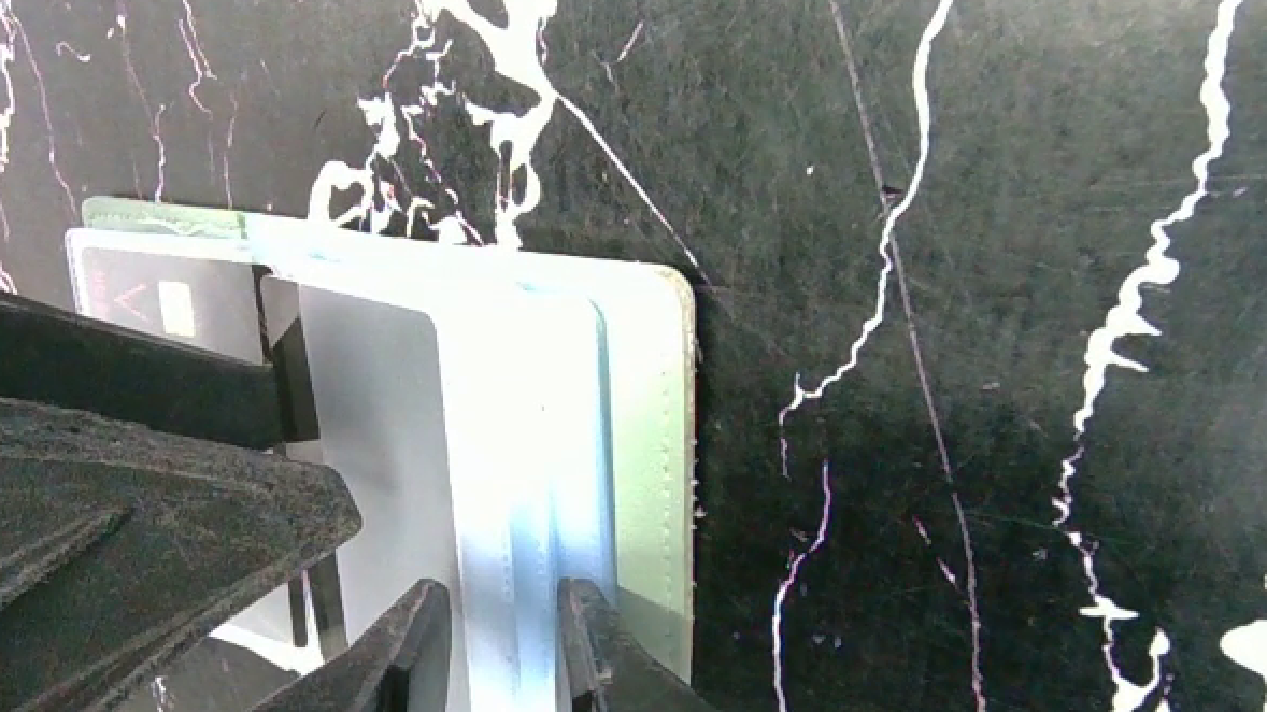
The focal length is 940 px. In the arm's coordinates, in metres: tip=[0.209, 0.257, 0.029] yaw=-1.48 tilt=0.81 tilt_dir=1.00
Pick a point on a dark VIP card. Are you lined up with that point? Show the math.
Dark VIP card: pixel (160, 285)
Where the gripper would land if lowered vertically: (523, 584)
Offset right in the picture ≈ -0.102 m
Offset up in the picture ≈ 0.037 m
Picture right, in the arm's axes = (cos(yaw), sin(yaw)) = (cos(-1.48), sin(-1.48)) = (0.091, -0.996)
Picture up, in the arm's axes = (-sin(yaw), cos(yaw)) = (0.996, 0.091)
Move = offset right × picture right + offset up × picture up = -0.102 × (0.091, -0.996) + 0.037 × (0.996, 0.091) = (0.028, 0.105) m
Target = tip + move = (0.209, 0.257) + (0.028, 0.105) = (0.237, 0.362) m
Distance to move = √(0.028² + 0.105²) = 0.109 m
Lined up (within 0.02 m)? 0.109 ≥ 0.02, so no
